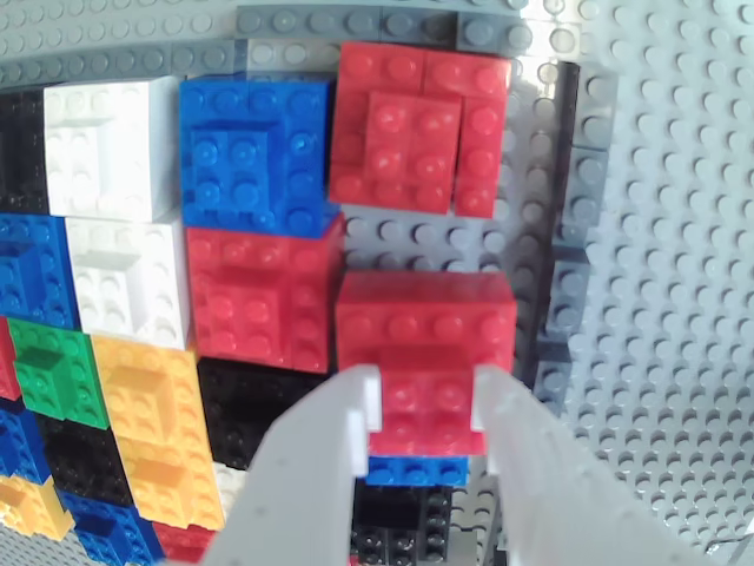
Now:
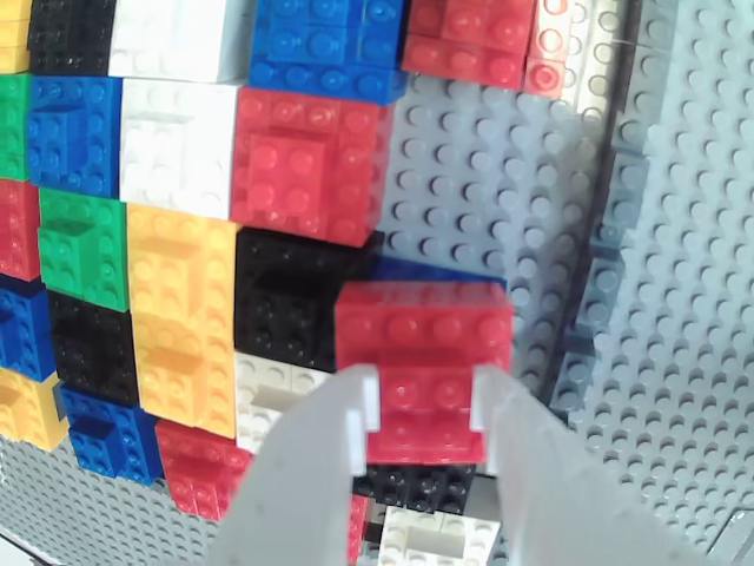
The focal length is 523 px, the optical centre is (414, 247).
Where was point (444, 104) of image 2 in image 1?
[383, 214]
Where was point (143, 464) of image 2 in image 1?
[146, 551]
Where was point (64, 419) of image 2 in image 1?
[67, 512]
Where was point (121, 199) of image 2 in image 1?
[84, 331]
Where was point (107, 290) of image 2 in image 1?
[87, 412]
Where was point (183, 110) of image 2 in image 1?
[125, 249]
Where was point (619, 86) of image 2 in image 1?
[561, 181]
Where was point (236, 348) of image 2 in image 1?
[213, 460]
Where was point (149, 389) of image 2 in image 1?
[141, 500]
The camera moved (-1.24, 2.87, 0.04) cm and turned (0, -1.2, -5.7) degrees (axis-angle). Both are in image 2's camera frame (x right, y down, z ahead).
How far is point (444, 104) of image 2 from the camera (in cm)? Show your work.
Match in image 1: (383, 214)
Lens distortion: small
Corrected for the turn = (383, 214) rotated by (0, 1.2, 5.7) degrees = (397, 212)
Parallax in y = 212 - 104 = 108 px
Pixels from centre = 212 - 247 = -35 px
Depth = (focal length · move down - pixels from centre · move ahead) / parallax = (523 · 2.87 - (-35) · 0.04) / 108 = (1501.01 - (-1.4)) / 108 = 1502.41 / 108 = 13.9 cm
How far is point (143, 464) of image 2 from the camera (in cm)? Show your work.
Match in image 1: (146, 551)
Lens distortion: too large to triangulate
Estimated depth ≈ 16.2 cm
